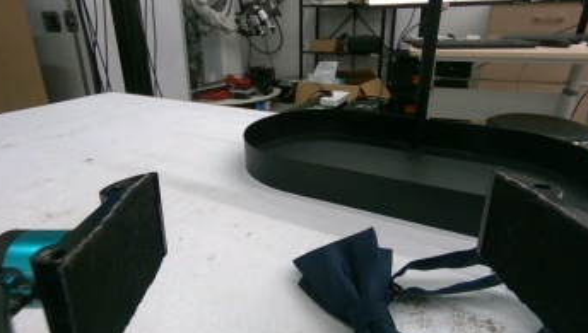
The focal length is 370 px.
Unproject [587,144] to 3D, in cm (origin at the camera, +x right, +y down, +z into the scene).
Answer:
(85.3, -6.4, 110.6)

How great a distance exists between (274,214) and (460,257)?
0.409 ft

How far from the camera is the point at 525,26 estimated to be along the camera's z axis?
6.909ft

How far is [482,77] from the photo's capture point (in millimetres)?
1873

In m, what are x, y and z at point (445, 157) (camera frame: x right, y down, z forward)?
(0.146, -0.008, 0.364)

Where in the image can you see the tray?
(431, 176)

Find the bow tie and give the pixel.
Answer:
(364,299)

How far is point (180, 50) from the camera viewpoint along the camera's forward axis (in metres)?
2.461

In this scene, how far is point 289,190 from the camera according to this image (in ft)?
0.975

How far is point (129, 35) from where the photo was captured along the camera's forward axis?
1.344 m

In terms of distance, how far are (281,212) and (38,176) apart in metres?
0.233

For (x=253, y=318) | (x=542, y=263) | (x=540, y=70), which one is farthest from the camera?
(x=540, y=70)

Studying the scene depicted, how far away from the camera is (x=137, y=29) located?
4.435 ft

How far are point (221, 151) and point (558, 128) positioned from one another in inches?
48.36

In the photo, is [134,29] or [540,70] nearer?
[134,29]

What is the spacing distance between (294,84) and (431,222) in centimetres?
272.0

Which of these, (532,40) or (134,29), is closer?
(134,29)

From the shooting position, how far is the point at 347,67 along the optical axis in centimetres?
321.7

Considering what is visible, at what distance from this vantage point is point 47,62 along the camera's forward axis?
2097mm
